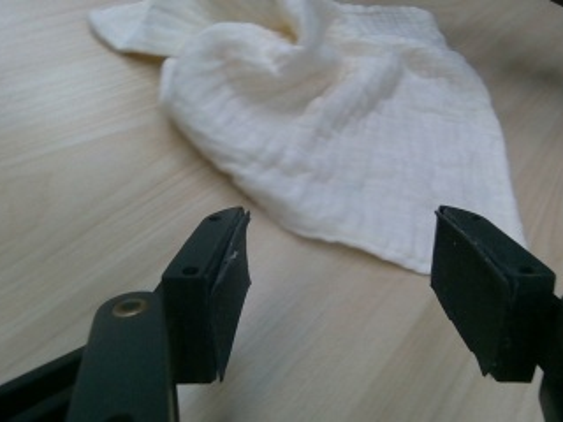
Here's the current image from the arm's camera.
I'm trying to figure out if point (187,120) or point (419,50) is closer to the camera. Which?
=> point (187,120)
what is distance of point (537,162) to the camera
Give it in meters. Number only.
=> 0.229
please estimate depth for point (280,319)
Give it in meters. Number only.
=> 0.140
